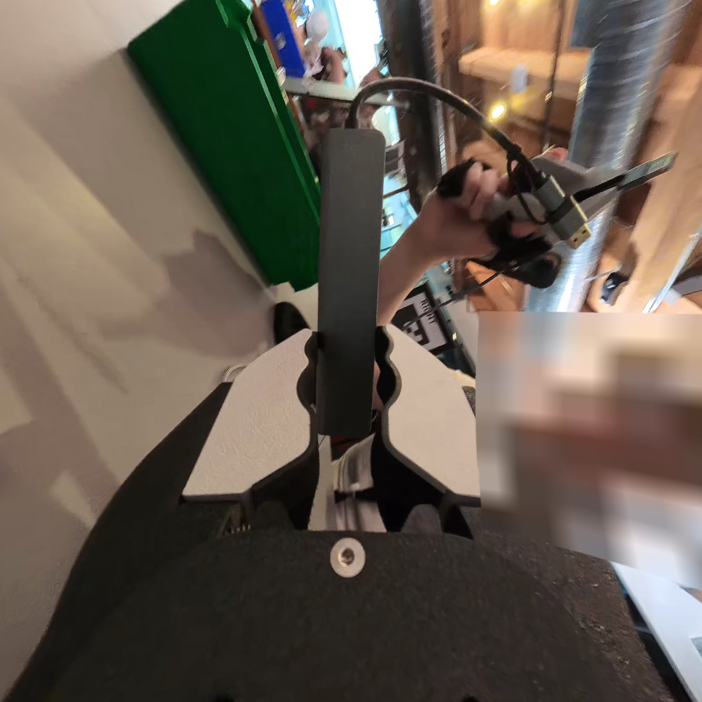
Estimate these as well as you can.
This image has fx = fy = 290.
1. Could you estimate how far the beige table at (87,243) is from the camera in centimeters?
Approximately 16.6 cm
2. Depth reading at the surface at (176,301) in centimeters?
Approximately 22.3 cm
3. Is it the case that the green bin at (227,144) lies farther from the camera than the surface at (85,536)? (yes/no)
Yes
4. What's the distance from my viewpoint to the dark grey hub at (349,274) in centimeters?
Approximately 12.9 cm
5. Is the surface at (94,353) or the surface at (366,211) the nearer one?
The surface at (366,211)
6. Is the surface at (181,228) at less than 60 cm from the camera? (yes/no)
Yes
7. Give me the depth of the surface at (589,279). Report lengths in centimeters.
Approximately 291.8 cm
8. How far off is the surface at (497,2) from whoever took this picture in centimeters?
Approximately 381.0 cm
